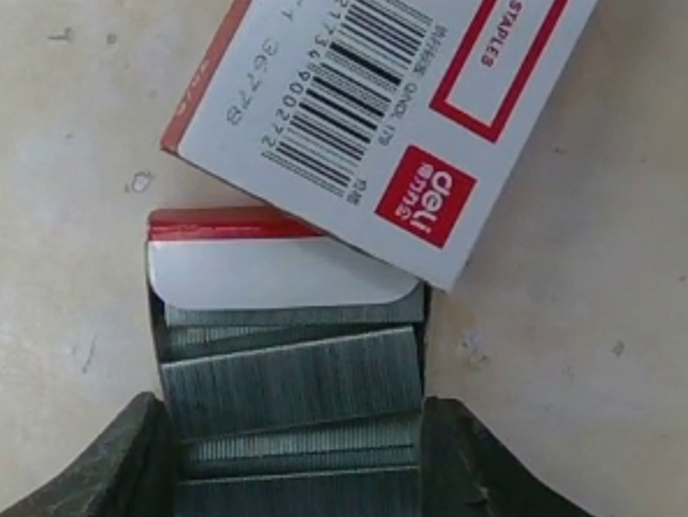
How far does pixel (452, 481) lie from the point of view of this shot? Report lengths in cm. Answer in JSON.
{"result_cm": 11}
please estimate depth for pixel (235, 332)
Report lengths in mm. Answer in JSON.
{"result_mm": 138}
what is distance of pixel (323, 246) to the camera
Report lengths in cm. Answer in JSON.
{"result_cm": 13}
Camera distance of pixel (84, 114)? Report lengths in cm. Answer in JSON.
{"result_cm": 14}
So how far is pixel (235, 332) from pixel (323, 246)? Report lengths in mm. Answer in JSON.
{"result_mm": 17}
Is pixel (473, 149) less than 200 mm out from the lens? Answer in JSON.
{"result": true}
